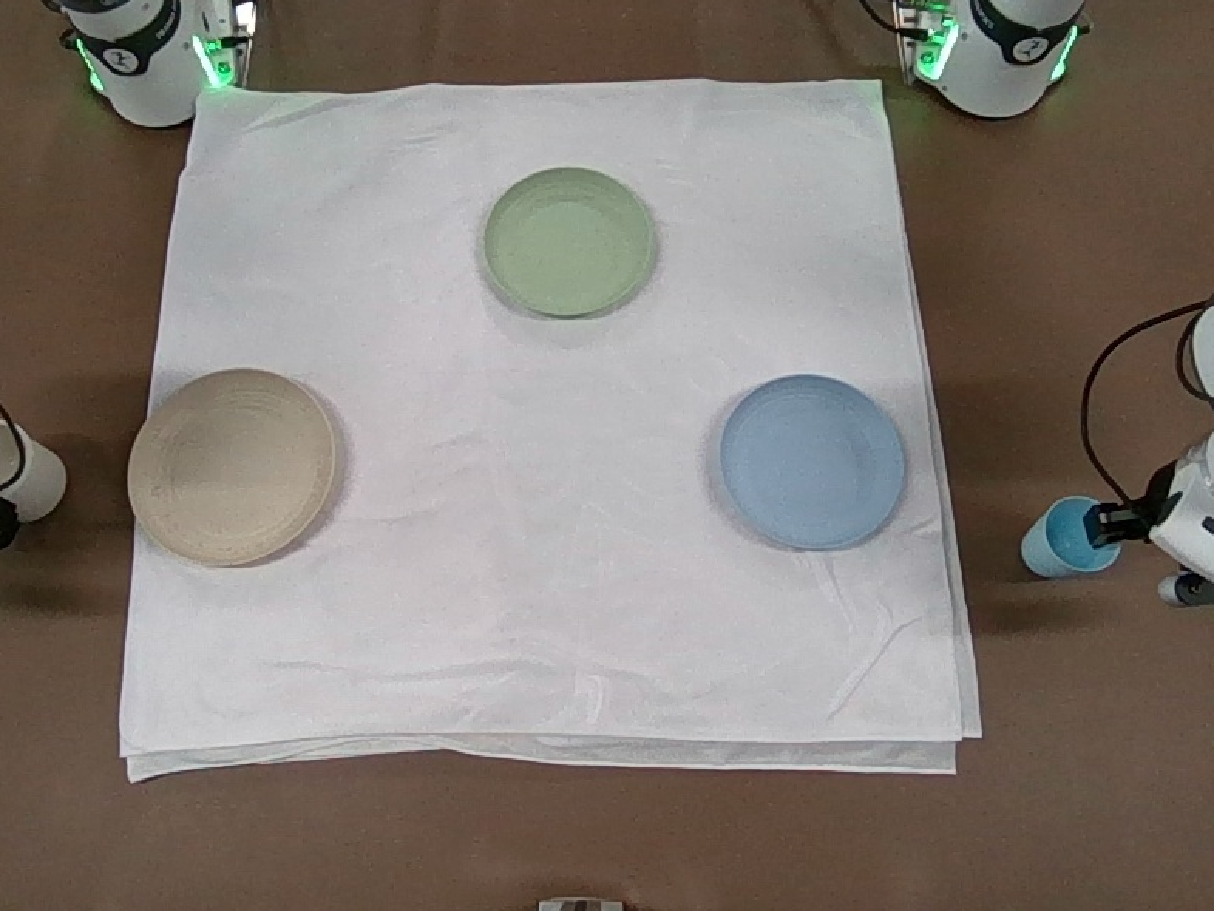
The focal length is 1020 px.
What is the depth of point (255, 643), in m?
1.055
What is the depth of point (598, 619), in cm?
106.2
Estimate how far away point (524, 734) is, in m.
1.011
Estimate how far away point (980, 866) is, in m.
0.973
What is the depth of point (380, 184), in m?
1.244
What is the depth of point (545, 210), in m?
1.232
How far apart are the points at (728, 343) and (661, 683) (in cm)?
39.2
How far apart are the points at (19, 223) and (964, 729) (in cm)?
122.7
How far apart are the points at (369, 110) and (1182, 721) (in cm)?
113.4
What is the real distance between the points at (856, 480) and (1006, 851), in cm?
38.7
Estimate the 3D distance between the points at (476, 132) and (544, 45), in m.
0.161
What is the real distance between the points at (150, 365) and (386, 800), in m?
0.561
